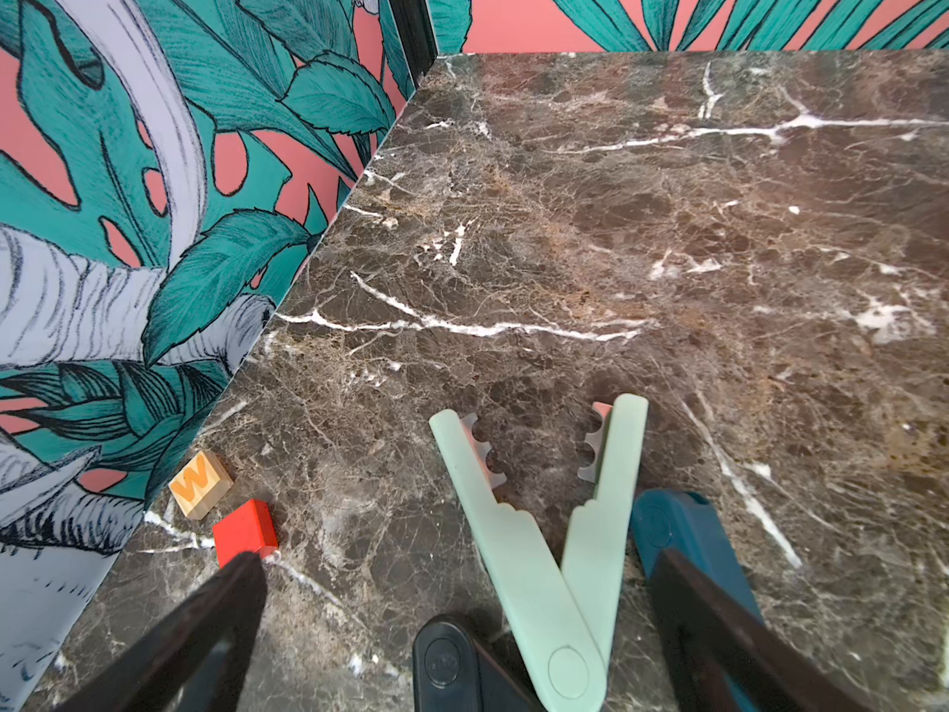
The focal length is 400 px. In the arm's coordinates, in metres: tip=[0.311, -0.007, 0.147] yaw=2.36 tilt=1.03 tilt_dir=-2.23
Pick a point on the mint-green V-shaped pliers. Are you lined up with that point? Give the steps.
Mint-green V-shaped pliers: at (511, 554)
Spot straight below the gripper: (500, 587)
Gap right in the picture ~ 0.006 m
Gap up in the picture ~ 0.013 m
Picture right, in the arm's axes = (cos(yaw), sin(yaw)) = (cos(2.36), sin(2.36)) = (-0.710, 0.704)
Picture up, in the arm's axes = (-sin(yaw), cos(yaw)) = (-0.704, -0.710)
Move = gap right * picture right + gap up * picture up = 0.006 * (-0.710, 0.704) + 0.013 * (-0.704, -0.710) = (-0.013, -0.005) m
New position = tip + move = (0.311, -0.007) + (-0.013, -0.005) = (0.298, -0.012) m
Length of the move = sqrt((-0.013)**2 + (-0.005)**2) = 0.014 m
Lined up (within 0.02 m)? 0.014 < 0.02, so yes
